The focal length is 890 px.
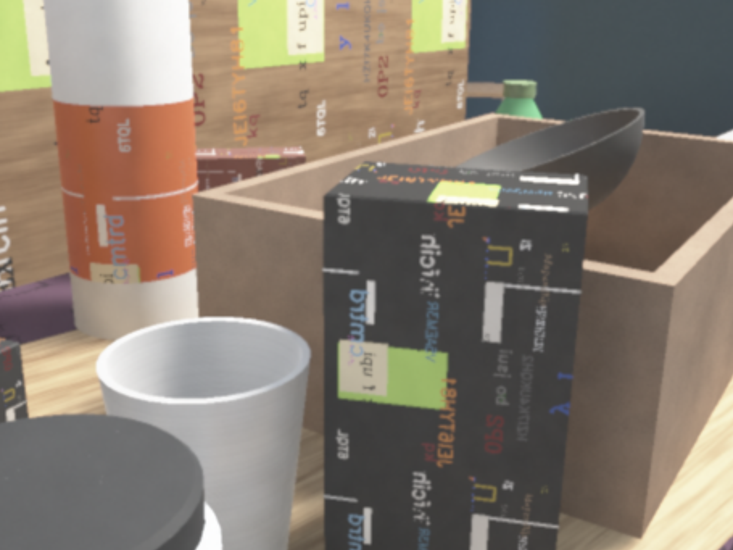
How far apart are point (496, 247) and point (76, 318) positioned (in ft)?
1.309

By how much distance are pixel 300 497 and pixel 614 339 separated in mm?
165

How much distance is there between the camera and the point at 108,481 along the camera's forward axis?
218mm

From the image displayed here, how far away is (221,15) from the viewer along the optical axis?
1.055 metres

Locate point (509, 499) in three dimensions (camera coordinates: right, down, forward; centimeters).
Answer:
(5.4, 8.4, 33.1)

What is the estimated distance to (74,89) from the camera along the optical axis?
55.0 centimetres

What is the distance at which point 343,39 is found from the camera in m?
1.241

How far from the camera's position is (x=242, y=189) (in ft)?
1.646

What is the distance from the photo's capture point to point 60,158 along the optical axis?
581mm

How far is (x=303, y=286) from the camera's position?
1.506 ft

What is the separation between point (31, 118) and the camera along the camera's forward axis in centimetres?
88.8

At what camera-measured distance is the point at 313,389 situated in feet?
1.556

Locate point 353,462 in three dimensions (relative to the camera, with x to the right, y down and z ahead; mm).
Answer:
(-5, 72, 341)

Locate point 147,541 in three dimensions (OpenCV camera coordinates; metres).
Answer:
(-0.048, 0.058, 0.195)
